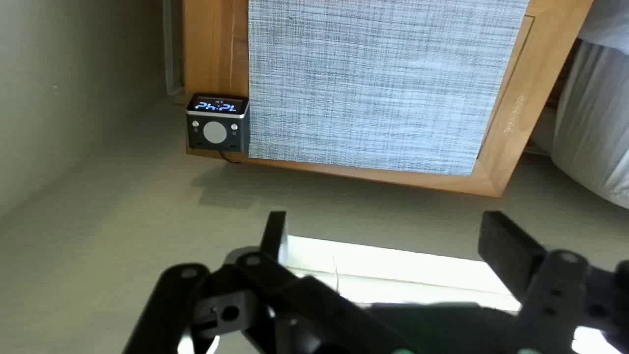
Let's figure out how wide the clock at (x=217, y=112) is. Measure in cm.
That'd be about 10.3 centimetres.
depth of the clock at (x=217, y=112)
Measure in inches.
About 24.0 inches from the camera.
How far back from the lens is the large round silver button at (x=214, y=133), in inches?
Looks like 24.3 inches.
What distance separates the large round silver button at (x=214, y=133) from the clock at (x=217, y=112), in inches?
Estimated: 1.4 inches.
